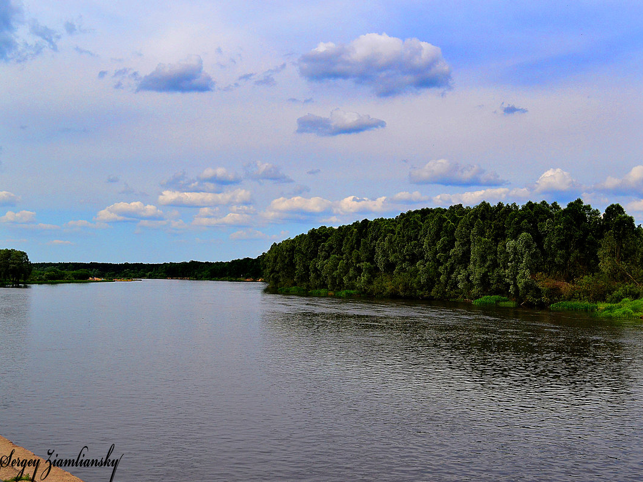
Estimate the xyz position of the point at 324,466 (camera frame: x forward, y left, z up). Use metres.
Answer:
(18.82, -0.10, -7.73)

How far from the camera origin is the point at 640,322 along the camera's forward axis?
68707 millimetres

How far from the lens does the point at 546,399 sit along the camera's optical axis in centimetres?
2871

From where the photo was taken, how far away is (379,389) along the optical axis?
99.7 feet

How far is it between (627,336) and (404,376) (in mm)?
31837

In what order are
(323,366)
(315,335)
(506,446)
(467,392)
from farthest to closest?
(315,335) > (323,366) > (467,392) > (506,446)

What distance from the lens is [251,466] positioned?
60.9 ft

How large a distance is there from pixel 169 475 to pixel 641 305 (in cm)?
7577

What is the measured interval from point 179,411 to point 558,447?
636 inches

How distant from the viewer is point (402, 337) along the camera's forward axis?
173ft

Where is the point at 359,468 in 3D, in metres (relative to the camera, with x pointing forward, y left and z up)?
(18.61, -1.29, -7.72)

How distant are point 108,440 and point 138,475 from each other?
4.08 meters

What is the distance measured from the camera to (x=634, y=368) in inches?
1463

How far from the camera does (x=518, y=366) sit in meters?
38.0

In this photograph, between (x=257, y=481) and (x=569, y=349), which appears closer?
(x=257, y=481)

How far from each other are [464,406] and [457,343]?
73.5 ft

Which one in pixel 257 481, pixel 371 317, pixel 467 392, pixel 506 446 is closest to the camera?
pixel 257 481

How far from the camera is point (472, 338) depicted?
52.6 metres

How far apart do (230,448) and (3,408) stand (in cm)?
1180

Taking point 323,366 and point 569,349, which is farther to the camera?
point 569,349

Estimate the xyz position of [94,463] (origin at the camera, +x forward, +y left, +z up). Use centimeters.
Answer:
(1851, 767, -751)

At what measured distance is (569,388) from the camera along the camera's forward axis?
31.3 meters

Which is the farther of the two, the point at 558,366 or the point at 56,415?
the point at 558,366
